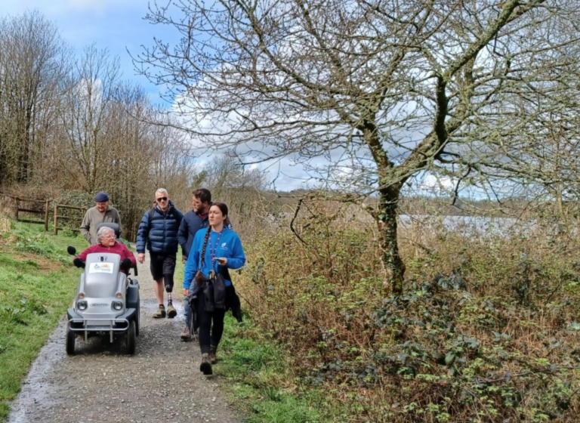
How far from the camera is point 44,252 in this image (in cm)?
1282

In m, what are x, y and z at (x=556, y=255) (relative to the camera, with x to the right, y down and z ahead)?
(3.30, 0.55, 6.04)

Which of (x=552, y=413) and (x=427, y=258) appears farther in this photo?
(x=427, y=258)

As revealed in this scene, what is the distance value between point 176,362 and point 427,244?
4.04 m

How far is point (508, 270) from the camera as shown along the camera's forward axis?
21.1 feet

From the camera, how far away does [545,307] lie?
5844 millimetres

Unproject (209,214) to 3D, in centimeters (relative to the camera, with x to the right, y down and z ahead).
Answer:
(-88, 3, 532)

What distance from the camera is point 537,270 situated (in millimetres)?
6234

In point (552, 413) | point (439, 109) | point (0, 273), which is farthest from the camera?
point (0, 273)

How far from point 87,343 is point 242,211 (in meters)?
11.1

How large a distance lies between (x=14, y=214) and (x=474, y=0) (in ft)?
79.7

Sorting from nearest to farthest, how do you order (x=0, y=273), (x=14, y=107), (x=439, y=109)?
(x=439, y=109) → (x=0, y=273) → (x=14, y=107)

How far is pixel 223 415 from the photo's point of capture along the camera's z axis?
13.8 ft

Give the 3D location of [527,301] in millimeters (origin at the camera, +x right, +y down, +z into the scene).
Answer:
(2930, 1113, 6000)

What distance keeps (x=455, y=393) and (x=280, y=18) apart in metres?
3.81

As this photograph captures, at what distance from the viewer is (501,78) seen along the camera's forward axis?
4.38 metres

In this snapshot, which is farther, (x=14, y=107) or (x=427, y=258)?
(x=14, y=107)

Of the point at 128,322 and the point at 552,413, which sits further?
the point at 128,322

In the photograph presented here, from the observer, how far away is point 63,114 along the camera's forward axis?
26.3 m

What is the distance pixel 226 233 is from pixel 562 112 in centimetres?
360

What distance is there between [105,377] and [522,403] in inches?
151

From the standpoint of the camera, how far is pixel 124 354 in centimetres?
566

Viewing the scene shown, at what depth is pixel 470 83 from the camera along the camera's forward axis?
5371 millimetres
